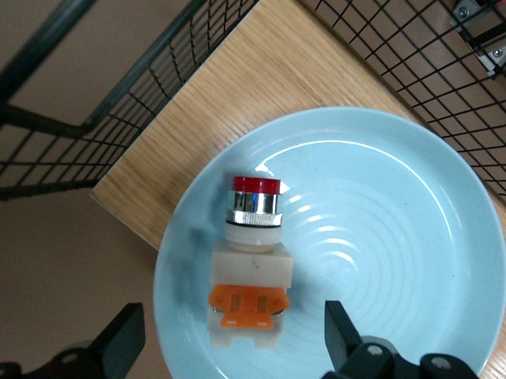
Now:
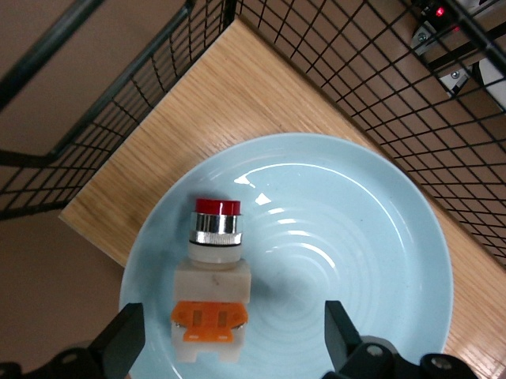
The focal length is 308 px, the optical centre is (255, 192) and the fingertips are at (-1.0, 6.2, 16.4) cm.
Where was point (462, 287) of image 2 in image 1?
out of view
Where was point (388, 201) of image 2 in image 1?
[437, 183]
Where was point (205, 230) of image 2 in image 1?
[243, 210]
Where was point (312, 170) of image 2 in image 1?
[355, 148]
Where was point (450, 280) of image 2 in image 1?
[505, 269]
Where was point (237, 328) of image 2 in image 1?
[277, 315]
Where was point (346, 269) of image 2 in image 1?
[388, 256]
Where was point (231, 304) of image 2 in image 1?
[271, 289]
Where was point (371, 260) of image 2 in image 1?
[414, 247]
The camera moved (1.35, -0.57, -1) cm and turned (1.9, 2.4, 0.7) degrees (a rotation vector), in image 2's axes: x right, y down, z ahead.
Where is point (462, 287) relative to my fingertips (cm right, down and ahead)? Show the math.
Match in image 1: out of view, so can't triangulate
Depth by eye ≈ 20.0 cm
Right of the camera ≈ 13.6 cm
Down from the camera ≈ 6.2 cm
From the fingertips = (right, down, depth) - fingertips = (13.6, 6.2, 20.0) - (-1.0, 6.2, 16.4) = (14.6, 0.0, 3.6) cm
If I closed now, would that point be between the fingertips? no
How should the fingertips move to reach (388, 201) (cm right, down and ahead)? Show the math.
Match in image 1: (437, 183)
Lens distortion: small
With the camera's turn undone = (437, 183) rotated by (-1.9, -2.4, -0.7) degrees = (420, 191)
Disparity in x = 420 - 388 = 32 px
Pixels from centre = 420 - 255 = 165 px
Depth = (focal length * move right - pixels from centre * move ahead) / disparity = (308 * 1.35 - 165 * (-1)) / 32 = (415.8 - (-165)) / 32 = 580.8 / 32 = 18.1 cm
Right of the camera = (x - centre x) * depth / focal length = (388 - 255) * 18.1 / 308 = 7.8 cm
Down from the camera = (y - centre y) * depth / focal length = (201 - 192) * 18.1 / 308 = 0.5 cm
From the fingertips = (right, down, depth) - fingertips = (7.8, 0.5, 18.1) - (-1.0, 6.2, 16.4) = (8.8, -5.7, 1.7) cm
If I closed now, would that point be between the fingertips? no
